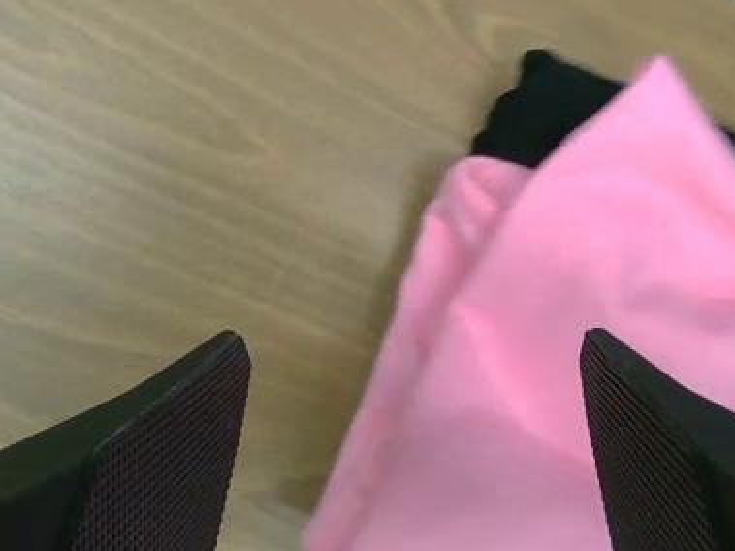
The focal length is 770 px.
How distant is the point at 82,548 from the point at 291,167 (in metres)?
0.187

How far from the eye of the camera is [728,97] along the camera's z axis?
0.287 metres

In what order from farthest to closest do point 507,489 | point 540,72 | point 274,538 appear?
point 274,538 → point 540,72 → point 507,489

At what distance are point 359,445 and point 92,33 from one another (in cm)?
15.6

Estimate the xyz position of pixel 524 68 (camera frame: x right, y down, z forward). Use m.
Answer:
(0.052, -0.068, 0.248)

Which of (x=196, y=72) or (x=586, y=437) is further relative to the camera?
(x=196, y=72)

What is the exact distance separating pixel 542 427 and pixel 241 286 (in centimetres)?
10.9

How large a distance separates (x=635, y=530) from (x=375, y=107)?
18.6 cm

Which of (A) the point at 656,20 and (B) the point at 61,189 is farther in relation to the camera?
(A) the point at 656,20

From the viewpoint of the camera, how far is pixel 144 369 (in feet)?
0.845

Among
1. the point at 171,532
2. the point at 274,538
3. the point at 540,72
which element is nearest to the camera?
the point at 171,532

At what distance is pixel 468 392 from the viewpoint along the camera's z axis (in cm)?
22.0

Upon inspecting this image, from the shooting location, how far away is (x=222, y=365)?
137 mm

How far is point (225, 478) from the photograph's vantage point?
0.141 metres

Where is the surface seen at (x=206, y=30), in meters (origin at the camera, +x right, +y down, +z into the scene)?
(-0.053, -0.081, 0.257)

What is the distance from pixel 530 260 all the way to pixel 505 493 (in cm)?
6.7

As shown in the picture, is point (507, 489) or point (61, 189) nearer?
point (507, 489)

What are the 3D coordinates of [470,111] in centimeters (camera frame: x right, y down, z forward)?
(3.7, -5.9, 27.2)

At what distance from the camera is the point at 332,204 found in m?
0.265

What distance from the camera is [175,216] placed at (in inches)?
10.13

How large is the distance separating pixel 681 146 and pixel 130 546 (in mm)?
192

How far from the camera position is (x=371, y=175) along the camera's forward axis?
26.7cm

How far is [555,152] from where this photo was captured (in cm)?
22.5
